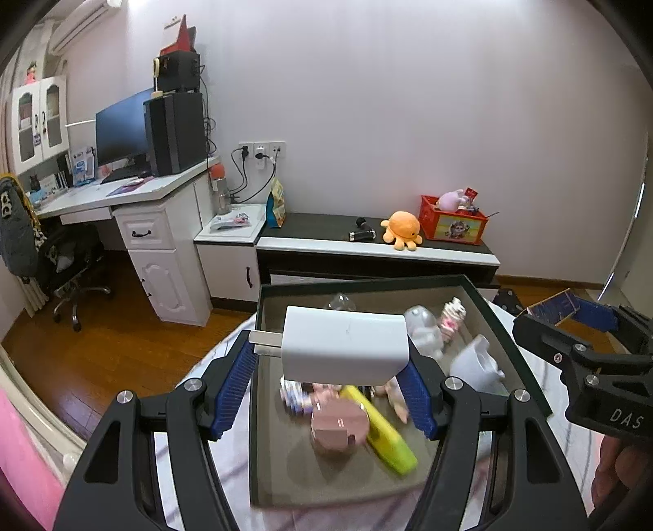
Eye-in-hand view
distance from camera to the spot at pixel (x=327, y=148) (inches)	45.4
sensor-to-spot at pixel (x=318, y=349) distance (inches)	3.4
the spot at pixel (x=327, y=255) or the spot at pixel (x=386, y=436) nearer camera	spot at pixel (x=386, y=436)
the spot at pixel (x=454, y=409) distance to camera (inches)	2.3
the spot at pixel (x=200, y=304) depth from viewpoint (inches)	45.7
